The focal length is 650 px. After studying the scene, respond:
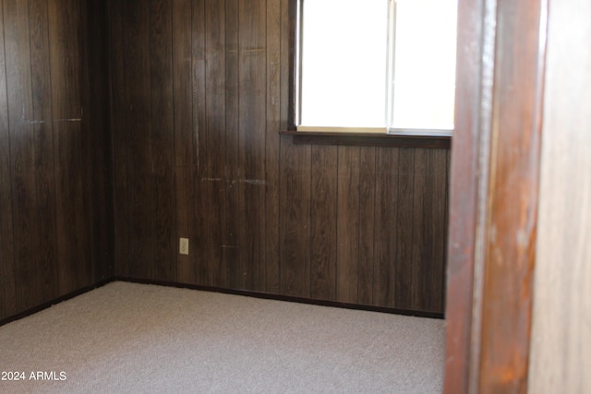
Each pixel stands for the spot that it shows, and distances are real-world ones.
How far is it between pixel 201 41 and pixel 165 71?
0.33 metres

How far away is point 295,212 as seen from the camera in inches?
161

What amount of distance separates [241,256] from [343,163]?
933mm

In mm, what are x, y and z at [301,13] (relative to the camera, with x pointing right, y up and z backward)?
(36, 1102, -3912)

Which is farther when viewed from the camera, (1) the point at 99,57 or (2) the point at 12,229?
(1) the point at 99,57

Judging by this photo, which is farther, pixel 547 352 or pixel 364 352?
pixel 364 352

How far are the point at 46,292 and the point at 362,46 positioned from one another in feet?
7.83

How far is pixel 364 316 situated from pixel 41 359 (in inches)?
71.0

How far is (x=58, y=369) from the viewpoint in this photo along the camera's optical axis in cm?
304

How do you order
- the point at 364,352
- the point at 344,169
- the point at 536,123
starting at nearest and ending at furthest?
the point at 536,123 < the point at 364,352 < the point at 344,169

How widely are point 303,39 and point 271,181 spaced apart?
35.3 inches

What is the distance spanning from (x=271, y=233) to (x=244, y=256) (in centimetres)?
25

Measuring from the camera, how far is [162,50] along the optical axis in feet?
14.0

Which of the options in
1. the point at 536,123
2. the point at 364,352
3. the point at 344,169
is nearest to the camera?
the point at 536,123

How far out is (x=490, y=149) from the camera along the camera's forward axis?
522mm

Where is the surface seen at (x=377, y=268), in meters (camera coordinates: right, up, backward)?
(0.50, -0.44, -3.97)

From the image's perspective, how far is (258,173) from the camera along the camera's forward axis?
415 cm

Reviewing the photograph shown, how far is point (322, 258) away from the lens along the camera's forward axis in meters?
4.08

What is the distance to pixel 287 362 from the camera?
10.5 ft

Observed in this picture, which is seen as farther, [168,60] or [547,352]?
[168,60]

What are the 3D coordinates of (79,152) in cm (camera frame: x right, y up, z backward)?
(-139, 29, -420)

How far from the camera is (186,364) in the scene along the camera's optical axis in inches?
123

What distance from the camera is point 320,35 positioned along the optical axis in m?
3.89
